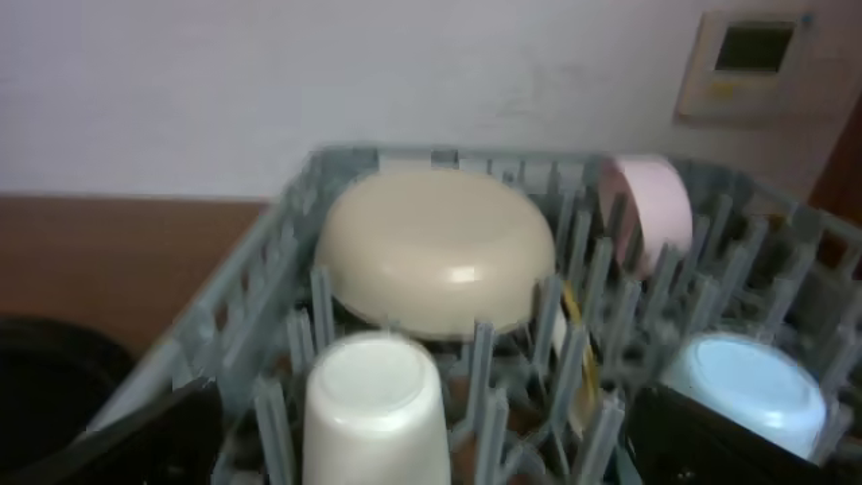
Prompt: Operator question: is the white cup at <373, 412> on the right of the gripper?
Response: No

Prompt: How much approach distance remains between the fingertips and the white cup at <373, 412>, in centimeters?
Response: 5.6 cm

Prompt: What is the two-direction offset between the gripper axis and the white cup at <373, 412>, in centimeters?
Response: Left by 2.1 cm, then down by 6.2 cm

